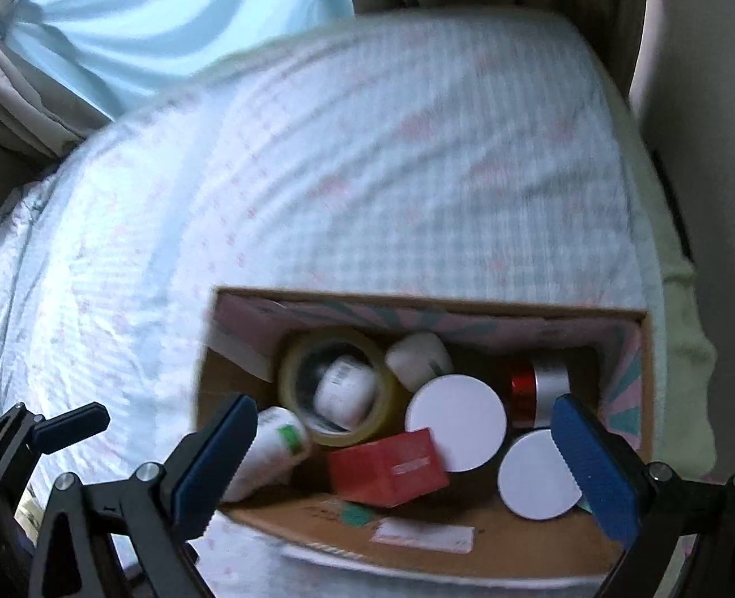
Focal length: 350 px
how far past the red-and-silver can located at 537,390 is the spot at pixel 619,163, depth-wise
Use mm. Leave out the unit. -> 66
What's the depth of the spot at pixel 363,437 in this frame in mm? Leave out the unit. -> 244
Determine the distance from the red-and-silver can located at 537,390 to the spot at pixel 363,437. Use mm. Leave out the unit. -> 129
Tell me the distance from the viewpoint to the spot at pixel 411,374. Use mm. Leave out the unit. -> 248
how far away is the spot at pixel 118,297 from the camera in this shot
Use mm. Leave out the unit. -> 445
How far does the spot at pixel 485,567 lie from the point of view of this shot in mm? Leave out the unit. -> 149
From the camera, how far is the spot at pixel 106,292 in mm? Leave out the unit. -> 460
